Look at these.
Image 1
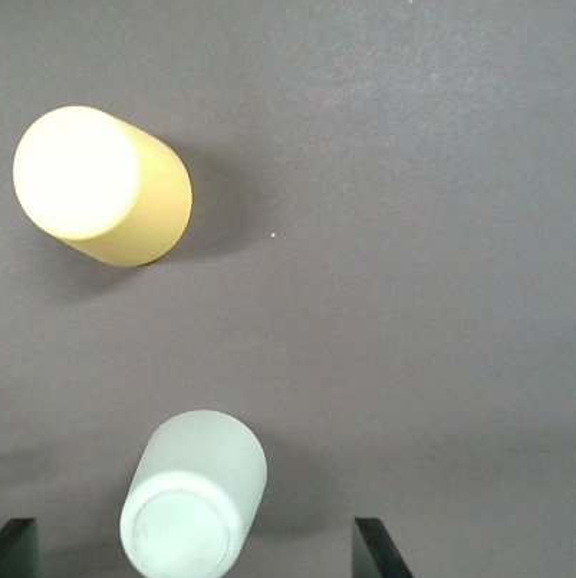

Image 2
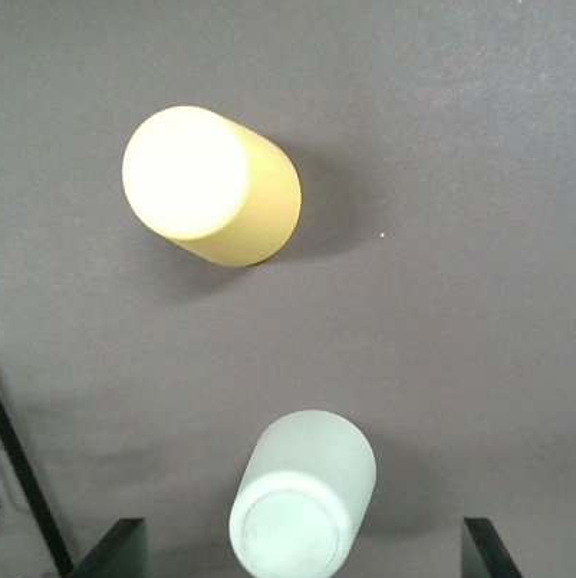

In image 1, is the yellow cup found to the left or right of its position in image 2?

left

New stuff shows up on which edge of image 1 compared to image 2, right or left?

right

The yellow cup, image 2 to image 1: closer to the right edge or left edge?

left edge

